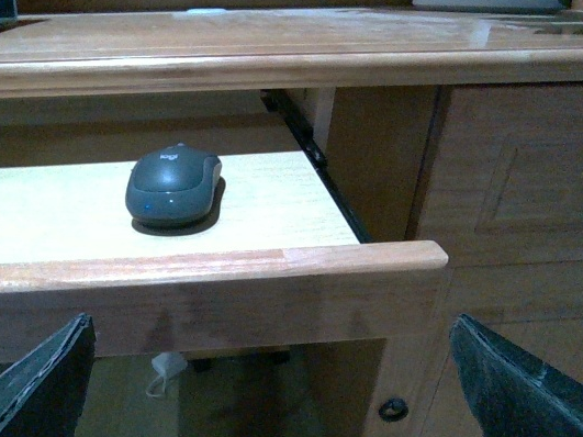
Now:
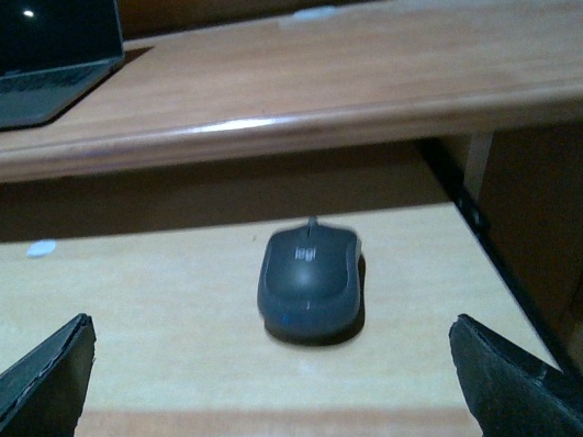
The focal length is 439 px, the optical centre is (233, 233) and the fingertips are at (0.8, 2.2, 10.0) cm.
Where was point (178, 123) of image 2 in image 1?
[62, 58]
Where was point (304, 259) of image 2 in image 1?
[167, 159]
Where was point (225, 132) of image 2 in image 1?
[107, 66]
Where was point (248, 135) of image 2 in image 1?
[128, 71]
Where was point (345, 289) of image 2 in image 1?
[200, 184]
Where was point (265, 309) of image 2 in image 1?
[131, 203]
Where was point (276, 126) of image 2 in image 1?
[152, 65]
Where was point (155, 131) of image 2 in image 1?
[39, 61]
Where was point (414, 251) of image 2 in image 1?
[265, 178]
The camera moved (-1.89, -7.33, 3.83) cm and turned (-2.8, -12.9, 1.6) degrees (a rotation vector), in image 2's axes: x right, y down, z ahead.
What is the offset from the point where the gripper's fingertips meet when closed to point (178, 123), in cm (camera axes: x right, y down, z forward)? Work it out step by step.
In image 1: (62, 58)
Lens distortion: small
Corrected for the turn = (62, 58) rotated by (2.8, 12.9, -1.6) degrees = (161, 47)
Disparity in y = 47 - 123 = -76 px
Pixels from centre = 47 - 233 = -186 px
Depth = (focal length · move down - pixels from centre · move ahead) / disparity = (439 · (-7.33) - (-186) · 3.83) / (-76) = (-3217.87 - (-712.38)) / (-76) = -2505.49 / (-76) = 33.0 cm
Right of the camera = (x - centre x) · depth / focal length = (178 - 233) · 33.0 / 439 = -4.1 cm
Down from the camera = (y - centre y) · depth / focal length = (123 - 233) · 33.0 / 439 = -8.3 cm
Offset = (right, down, depth) - fingertips = (-4.1, -8.3, 33.0) - (0.8, 2.2, 10.0) = (-4.9, -10.5, 23.0) cm
Is that point where the fingertips would close? no
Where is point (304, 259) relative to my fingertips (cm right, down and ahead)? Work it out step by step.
In image 1: (167, 159)
Lens distortion: small
Corrected for the turn = (167, 159) rotated by (2.8, 12.9, -1.6) degrees = (264, 138)
Disparity in y = 138 - 259 = -121 px
Pixels from centre = 138 - 233 = -95 px
Depth = (focal length · move down - pixels from centre · move ahead) / disparity = (439 · (-7.33) - (-95) · 3.83) / (-121) = (-3217.87 - (-363.85)) / (-121) = -2854.02 / (-121) = 23.6 cm
Right of the camera = (x - centre x) · depth / focal length = (304 - 233) · 23.6 / 439 = 3.8 cm
Down from the camera = (y - centre y) · depth / focal length = (259 - 233) · 23.6 / 439 = 1.4 cm
Offset = (right, down, depth) - fingertips = (3.8, 1.4, 23.6) - (0.8, 2.2, 10.0) = (3.0, -0.8, 13.6) cm
Is that point where the fingertips would close? no
